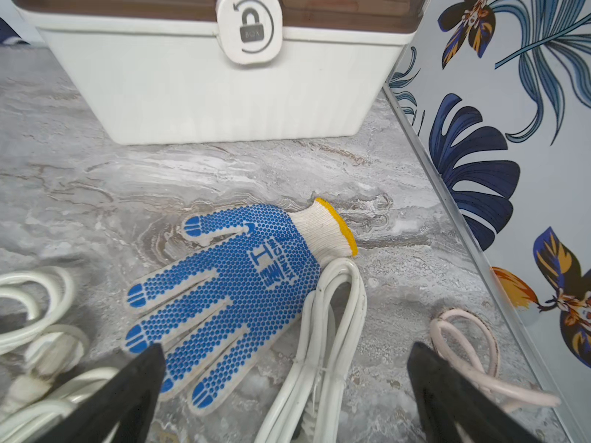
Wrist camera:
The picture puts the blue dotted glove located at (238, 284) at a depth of 9.2 in.
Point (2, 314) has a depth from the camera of 7.7 in.
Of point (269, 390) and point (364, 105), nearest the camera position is point (269, 390).
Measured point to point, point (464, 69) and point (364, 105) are 7.3 in apart.
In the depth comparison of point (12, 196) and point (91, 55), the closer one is point (91, 55).
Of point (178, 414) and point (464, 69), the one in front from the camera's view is point (178, 414).
